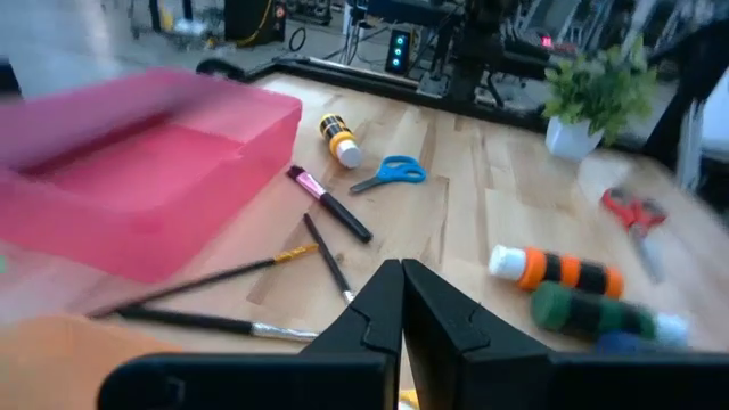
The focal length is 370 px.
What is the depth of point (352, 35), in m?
1.253
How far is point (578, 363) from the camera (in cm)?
3.5
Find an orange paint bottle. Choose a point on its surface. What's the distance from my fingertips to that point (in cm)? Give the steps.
Where the fingertips would meet: pixel (401, 273), depth ≈ 11.0 cm
Orange paint bottle: pixel (527, 265), depth ≈ 29.7 cm
Ahead = object depth − fingertip depth = 29.7 − 11.0 = 18.7 cm
Right of the fingertips ≈ 11.9 cm
Down from the fingertips ≈ 2.7 cm
Total distance = √(ahead² + right² + down²) = √(18.7² + 11.9² + 2.7²) = 22.3 cm
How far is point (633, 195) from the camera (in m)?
0.516
